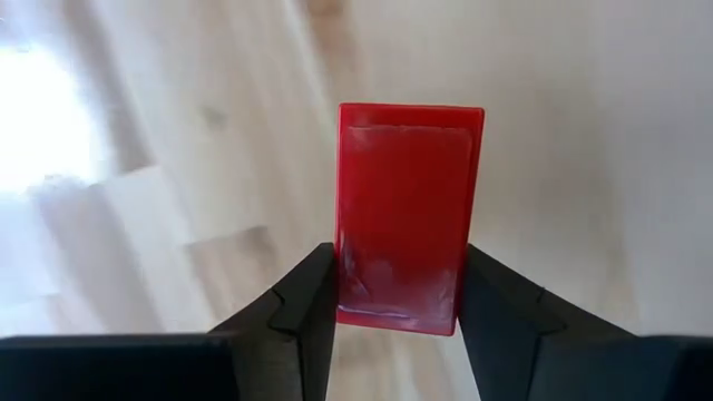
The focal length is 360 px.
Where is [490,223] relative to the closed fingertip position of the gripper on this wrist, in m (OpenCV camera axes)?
(0.038, -0.012, 0.022)

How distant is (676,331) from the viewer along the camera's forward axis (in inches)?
4.94

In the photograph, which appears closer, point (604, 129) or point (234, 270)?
point (604, 129)

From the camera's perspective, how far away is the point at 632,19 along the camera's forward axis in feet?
0.355

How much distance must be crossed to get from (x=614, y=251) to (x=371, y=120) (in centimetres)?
10.2

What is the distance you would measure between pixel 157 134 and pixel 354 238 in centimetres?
11.4

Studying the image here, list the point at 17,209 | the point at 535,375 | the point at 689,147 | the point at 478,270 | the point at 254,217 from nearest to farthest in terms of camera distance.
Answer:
the point at 535,375, the point at 478,270, the point at 689,147, the point at 254,217, the point at 17,209

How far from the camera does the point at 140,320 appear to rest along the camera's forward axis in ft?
0.592

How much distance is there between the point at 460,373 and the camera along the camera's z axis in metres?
0.148

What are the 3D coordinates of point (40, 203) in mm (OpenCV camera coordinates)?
(-159, 0, 178)

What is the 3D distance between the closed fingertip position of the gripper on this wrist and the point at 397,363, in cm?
6.6

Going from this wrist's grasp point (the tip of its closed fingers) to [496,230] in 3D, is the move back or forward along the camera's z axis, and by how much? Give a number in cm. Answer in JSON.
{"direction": "forward", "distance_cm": 2.2}

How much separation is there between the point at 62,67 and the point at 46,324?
14.0cm

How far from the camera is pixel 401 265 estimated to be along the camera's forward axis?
9.0 centimetres

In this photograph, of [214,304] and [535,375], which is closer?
[535,375]

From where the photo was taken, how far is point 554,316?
6.4 centimetres

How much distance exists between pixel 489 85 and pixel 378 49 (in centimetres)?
4.0

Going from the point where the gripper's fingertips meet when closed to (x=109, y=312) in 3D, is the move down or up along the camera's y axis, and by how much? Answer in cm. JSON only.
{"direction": "down", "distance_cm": 3.7}

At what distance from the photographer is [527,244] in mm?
130

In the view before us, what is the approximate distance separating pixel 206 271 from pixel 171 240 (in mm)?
22

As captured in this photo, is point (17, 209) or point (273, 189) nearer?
point (273, 189)

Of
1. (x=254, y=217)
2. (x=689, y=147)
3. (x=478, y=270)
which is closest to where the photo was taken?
(x=478, y=270)

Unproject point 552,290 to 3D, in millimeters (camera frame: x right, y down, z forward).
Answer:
(71, 32, 132)

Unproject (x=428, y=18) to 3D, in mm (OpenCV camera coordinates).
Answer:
(23, -62, 121)

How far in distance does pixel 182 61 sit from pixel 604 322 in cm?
16.0

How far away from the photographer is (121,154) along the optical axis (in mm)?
160

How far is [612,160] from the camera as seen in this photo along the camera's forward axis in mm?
118
